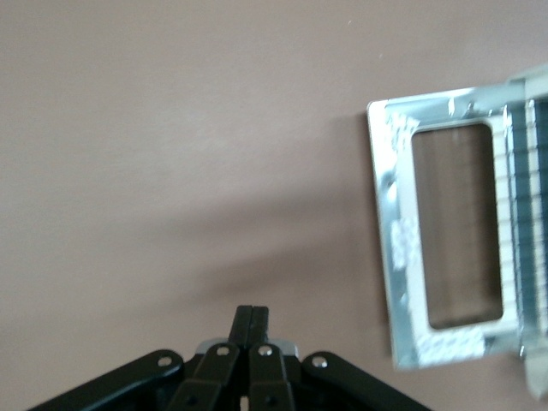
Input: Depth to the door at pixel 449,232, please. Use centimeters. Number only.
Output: 39.1
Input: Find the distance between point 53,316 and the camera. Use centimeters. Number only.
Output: 35.3
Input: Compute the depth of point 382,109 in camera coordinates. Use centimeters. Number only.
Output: 33.1
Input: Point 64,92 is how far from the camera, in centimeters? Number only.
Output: 33.4
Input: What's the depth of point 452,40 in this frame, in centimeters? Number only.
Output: 36.9
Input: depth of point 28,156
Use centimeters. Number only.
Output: 33.6
